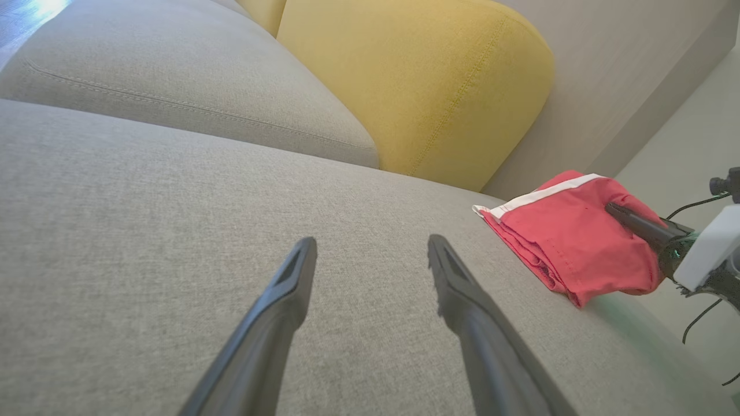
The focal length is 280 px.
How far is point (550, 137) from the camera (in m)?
0.677
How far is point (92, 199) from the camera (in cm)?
13.3
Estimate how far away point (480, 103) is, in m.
0.550
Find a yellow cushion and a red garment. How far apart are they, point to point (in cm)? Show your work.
Yellow cushion: pixel (416, 87), depth ≈ 58.7 cm
Red garment: pixel (566, 242), depth ≈ 30.3 cm
Offset in the image plane ≈ 32.5 cm
Depth offset = 58.7 − 30.3 = 28.4 cm
Total distance = √(offset in the image plane² + depth offset²) = √(32.5² + 28.4²) = 43.2 cm
